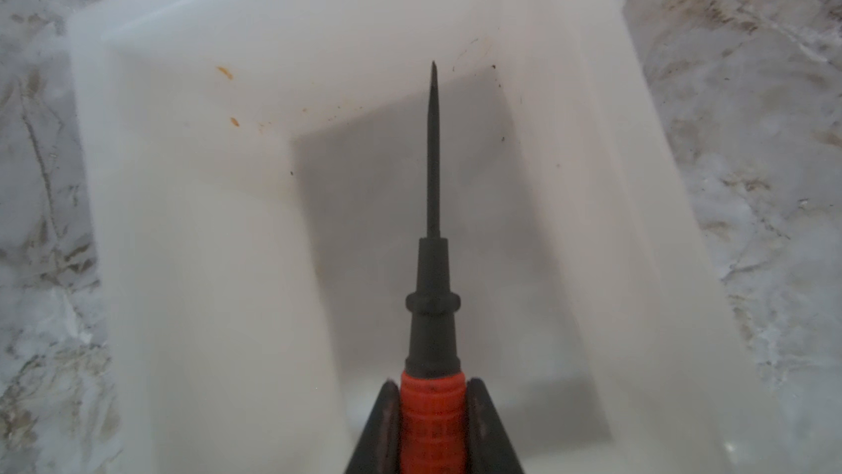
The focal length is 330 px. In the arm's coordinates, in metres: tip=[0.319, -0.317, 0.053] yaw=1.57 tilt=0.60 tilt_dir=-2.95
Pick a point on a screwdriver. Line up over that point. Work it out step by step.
Screwdriver: at (432, 311)
Going straight down, the gripper lands at: (442, 359)
Error right in the picture ≈ 0.003 m
Error up in the picture ≈ 0.025 m
Picture right, in the arm's axes = (cos(yaw), sin(yaw)) = (cos(1.57), sin(1.57)) = (0.001, 1.000)
Picture up, in the arm's axes = (-sin(yaw), cos(yaw)) = (-1.000, 0.001)
Move = error right × picture right + error up × picture up = 0.003 × (0.001, 1.000) + 0.025 × (-1.000, 0.001) = (-0.025, 0.003) m
Target = tip + move = (0.319, -0.317) + (-0.025, 0.003) = (0.294, -0.314) m
Distance to move = √((-0.025)² + 0.003²) = 0.025 m
Lined up to begin with (within 0.02 m)? 0.025 ≥ 0.02, so no
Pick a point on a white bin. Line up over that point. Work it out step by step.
White bin: at (192, 208)
Going straight down, the gripper lands at: (442, 359)
Error right in the picture ≈ -0.062 m
Error up in the picture ≈ 0.051 m
Picture right, in the arm's axes = (cos(yaw), sin(yaw)) = (cos(1.57), sin(1.57)) = (0.001, 1.000)
Picture up, in the arm's axes = (-sin(yaw), cos(yaw)) = (-1.000, 0.001)
Move = error right × picture right + error up × picture up = -0.062 × (0.001, 1.000) + 0.051 × (-1.000, 0.001) = (-0.051, -0.062) m
Target = tip + move = (0.319, -0.317) + (-0.051, -0.062) = (0.268, -0.379) m
Distance to move = √((-0.051)² + (-0.062)²) = 0.080 m
Lined up to begin with (within 0.02 m)? 0.080 ≥ 0.02, so no
